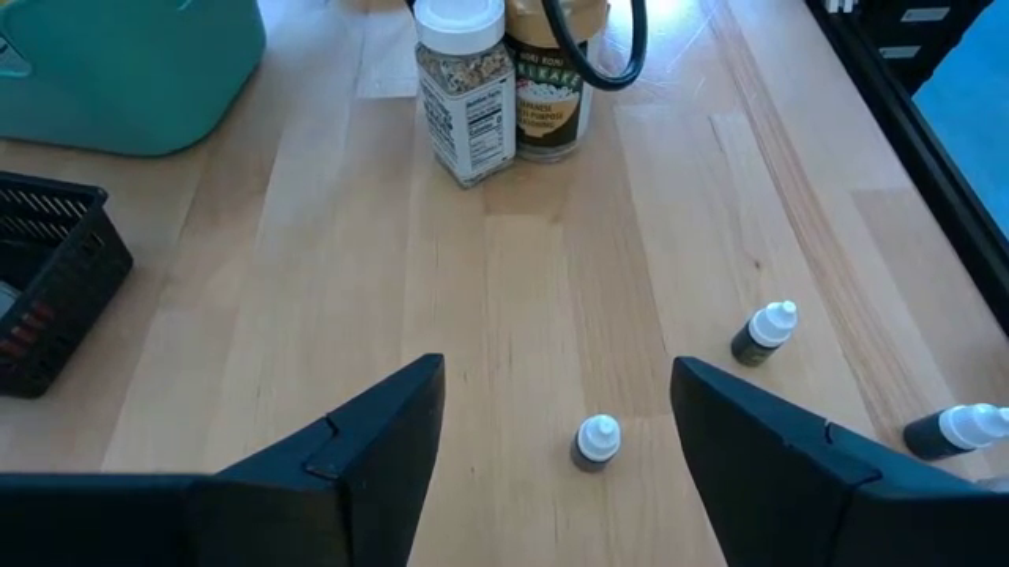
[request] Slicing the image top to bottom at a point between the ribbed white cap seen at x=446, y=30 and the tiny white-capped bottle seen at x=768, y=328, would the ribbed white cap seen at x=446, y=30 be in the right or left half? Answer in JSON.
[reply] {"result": "left"}
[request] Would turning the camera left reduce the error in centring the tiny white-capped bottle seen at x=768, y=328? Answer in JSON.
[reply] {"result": "no"}
